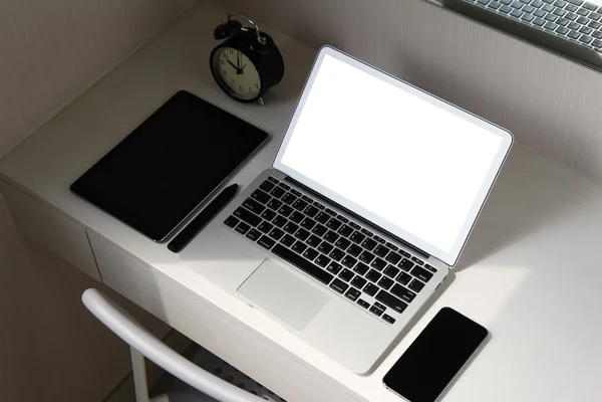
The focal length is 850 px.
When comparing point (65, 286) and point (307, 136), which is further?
point (65, 286)

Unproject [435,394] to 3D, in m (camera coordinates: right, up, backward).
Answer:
(0.15, -0.22, -0.96)

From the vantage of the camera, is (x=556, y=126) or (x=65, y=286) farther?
(x=65, y=286)

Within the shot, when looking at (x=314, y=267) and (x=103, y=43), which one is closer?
(x=314, y=267)

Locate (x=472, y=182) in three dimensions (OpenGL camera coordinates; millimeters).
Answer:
(209, 23, -1039)

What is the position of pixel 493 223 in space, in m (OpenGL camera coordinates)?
(0.25, -0.03, -1.12)

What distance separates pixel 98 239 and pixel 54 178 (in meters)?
0.12

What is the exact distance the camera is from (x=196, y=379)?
94cm

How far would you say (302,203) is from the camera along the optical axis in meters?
1.13

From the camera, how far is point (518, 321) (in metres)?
1.02

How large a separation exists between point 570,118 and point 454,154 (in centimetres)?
20

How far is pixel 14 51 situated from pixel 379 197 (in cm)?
52

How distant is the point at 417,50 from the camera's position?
4.00 feet

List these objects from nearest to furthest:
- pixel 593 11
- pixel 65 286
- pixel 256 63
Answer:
pixel 593 11
pixel 256 63
pixel 65 286

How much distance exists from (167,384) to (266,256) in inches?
29.7

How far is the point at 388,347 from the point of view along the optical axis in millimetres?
999

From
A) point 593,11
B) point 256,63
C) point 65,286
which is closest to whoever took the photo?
point 593,11

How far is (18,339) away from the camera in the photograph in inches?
54.6

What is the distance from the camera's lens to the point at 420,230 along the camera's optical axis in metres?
1.07

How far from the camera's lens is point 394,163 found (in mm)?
1090

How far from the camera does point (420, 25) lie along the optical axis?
1.18 meters

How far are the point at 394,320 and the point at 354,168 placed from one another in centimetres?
21

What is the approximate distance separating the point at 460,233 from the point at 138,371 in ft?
1.57
